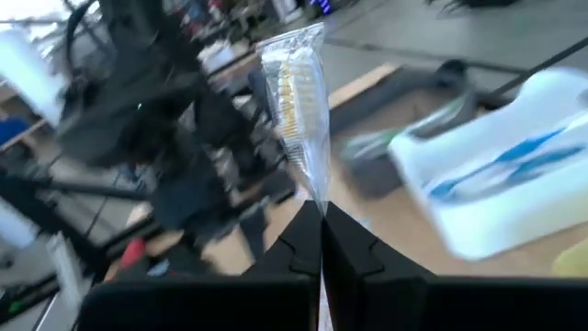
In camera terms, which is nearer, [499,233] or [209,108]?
[499,233]

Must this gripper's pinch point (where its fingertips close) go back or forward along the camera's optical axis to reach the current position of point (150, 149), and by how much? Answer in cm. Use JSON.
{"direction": "forward", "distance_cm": 14.3}

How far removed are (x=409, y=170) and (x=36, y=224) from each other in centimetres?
61.7

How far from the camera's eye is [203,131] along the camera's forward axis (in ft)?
1.676

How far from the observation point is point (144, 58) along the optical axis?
26.2cm

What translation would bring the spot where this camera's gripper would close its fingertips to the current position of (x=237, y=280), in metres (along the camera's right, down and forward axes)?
(-0.017, -0.005, -0.074)

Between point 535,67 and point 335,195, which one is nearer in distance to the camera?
point 335,195

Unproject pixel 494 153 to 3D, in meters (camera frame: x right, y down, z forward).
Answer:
(0.201, -0.011, 0.294)

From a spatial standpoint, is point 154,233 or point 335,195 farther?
point 154,233

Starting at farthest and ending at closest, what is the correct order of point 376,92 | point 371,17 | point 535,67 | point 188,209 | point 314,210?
point 371,17
point 535,67
point 376,92
point 188,209
point 314,210

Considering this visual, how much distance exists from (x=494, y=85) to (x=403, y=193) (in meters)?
1.942

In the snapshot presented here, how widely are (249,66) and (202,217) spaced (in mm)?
1572

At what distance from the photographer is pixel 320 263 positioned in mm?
65

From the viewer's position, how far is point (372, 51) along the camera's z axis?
10.836ft

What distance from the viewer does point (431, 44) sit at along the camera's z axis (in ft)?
9.214

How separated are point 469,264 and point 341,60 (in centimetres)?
357.9

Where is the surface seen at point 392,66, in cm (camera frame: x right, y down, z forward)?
(23.6, -22.9, 70.1)

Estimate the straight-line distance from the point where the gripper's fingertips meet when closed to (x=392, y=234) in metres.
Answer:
0.267

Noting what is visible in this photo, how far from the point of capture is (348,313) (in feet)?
0.231

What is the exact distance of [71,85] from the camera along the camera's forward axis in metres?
0.242

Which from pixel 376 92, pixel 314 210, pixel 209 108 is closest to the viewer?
pixel 314 210

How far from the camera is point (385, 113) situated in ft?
1.801

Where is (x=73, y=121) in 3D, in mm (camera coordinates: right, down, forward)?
(-170, -32, 229)

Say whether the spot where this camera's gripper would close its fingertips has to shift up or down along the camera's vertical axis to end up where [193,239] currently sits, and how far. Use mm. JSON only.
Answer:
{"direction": "down", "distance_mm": 52}

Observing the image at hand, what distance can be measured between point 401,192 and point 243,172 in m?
0.305

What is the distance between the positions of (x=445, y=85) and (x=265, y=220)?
13.38 inches

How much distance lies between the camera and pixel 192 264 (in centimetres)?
25.8
